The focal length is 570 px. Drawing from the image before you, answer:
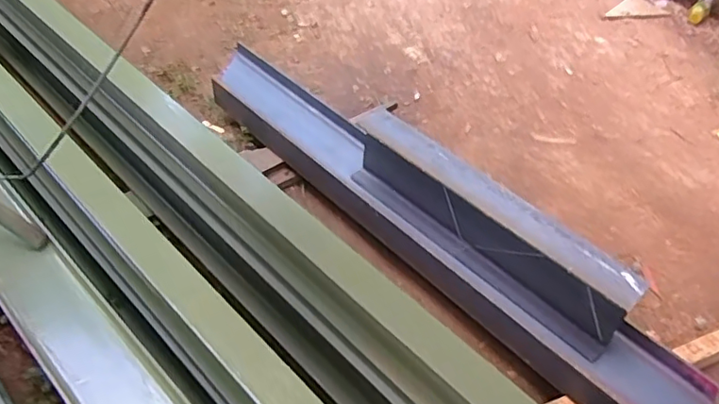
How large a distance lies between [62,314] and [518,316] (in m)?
0.717

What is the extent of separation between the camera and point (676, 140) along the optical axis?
157.8cm

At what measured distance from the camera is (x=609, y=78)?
5.765ft

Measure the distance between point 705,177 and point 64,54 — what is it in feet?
5.036

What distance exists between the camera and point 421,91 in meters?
1.626

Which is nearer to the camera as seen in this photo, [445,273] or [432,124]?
[445,273]

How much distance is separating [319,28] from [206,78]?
442 millimetres

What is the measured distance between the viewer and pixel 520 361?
100.7 centimetres

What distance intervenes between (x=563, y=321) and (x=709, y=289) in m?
0.437

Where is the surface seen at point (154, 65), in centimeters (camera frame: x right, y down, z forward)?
(-57.0, -37.9, 159.4)

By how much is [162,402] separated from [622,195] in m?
1.153

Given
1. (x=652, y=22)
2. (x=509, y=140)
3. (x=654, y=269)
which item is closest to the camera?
(x=654, y=269)

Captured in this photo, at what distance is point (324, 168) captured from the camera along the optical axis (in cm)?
124.6

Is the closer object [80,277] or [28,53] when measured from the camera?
[80,277]

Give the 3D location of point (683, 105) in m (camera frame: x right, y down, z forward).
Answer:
(0.963, -0.287, 1.704)

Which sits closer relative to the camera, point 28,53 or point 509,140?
point 28,53

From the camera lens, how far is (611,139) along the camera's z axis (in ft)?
5.034

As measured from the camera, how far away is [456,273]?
108.8cm

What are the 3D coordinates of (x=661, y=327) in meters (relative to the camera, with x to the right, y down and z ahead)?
(0.597, 0.247, 1.133)

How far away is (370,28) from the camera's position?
183.6cm

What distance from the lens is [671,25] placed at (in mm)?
2035

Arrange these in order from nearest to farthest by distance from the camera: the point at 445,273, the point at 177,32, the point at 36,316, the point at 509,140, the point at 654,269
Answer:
1. the point at 36,316
2. the point at 445,273
3. the point at 654,269
4. the point at 509,140
5. the point at 177,32

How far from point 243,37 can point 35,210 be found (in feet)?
3.535
